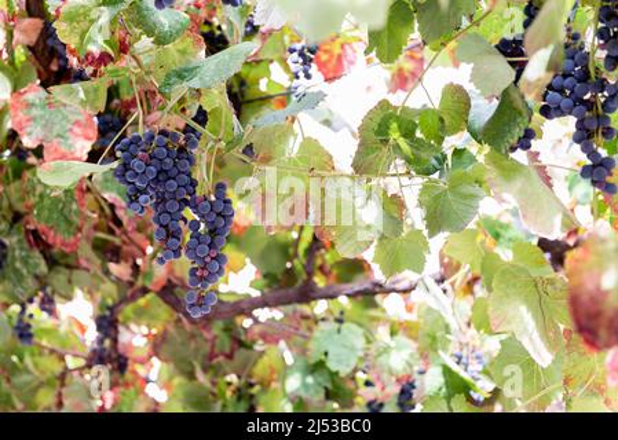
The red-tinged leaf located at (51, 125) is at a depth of 1.43 metres.
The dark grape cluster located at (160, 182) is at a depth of 1.34 metres.
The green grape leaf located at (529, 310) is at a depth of 1.46 metres.
